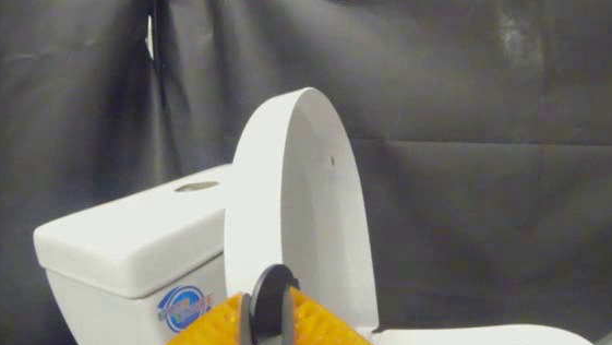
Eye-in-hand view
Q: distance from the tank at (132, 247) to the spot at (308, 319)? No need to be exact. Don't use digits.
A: Eleven centimetres
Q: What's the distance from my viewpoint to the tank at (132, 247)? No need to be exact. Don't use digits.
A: Eighteen centimetres
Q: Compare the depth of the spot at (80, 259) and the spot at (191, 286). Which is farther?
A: The spot at (191, 286)
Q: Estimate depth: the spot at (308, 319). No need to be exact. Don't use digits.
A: Twelve centimetres
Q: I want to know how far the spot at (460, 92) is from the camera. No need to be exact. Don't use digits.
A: Sixty-three centimetres
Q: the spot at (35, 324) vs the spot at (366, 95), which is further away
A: The spot at (366, 95)
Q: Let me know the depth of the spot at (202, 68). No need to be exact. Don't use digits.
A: Sixty-five centimetres
